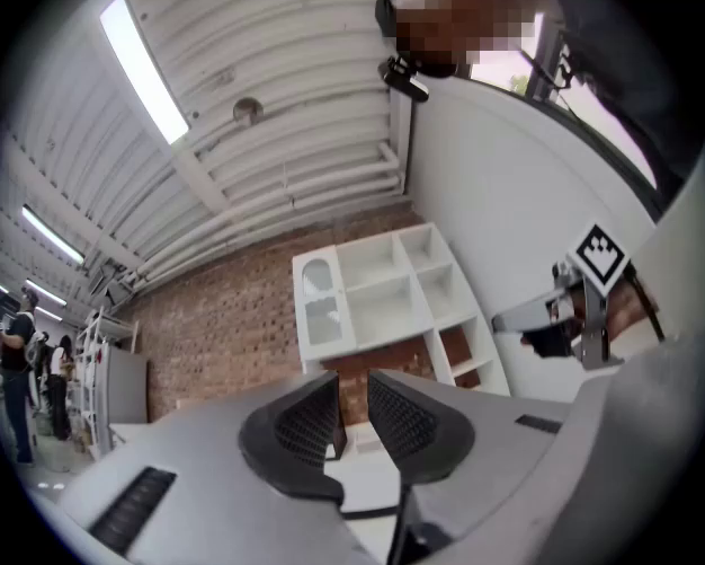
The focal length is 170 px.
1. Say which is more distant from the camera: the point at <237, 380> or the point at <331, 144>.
point at <331, 144>
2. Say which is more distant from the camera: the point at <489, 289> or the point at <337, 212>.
point at <337, 212>
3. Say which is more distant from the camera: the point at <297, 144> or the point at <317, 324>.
point at <297, 144>
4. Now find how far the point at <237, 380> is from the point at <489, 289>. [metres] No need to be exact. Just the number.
1.9
